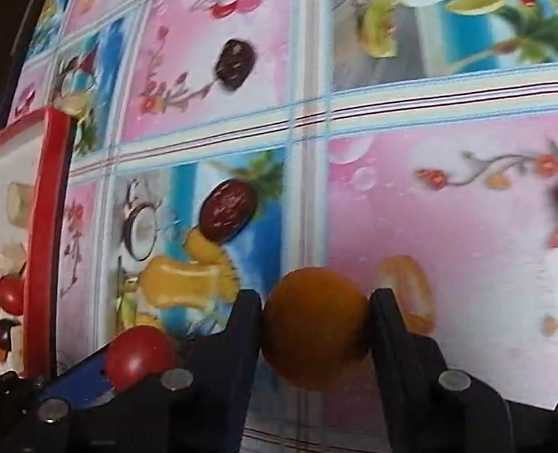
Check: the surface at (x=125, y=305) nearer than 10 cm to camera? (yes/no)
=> no
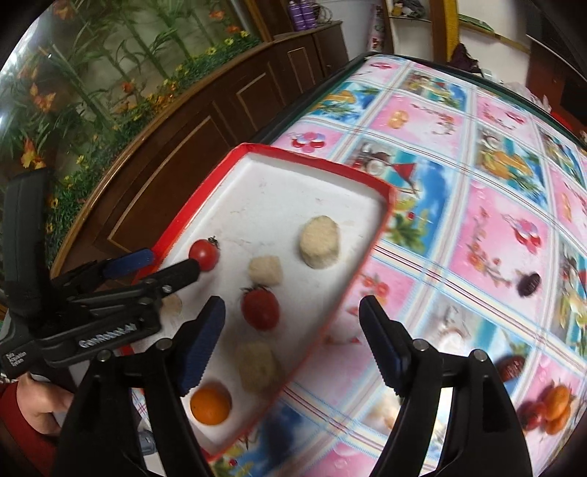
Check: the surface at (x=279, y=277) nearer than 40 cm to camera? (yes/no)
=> yes
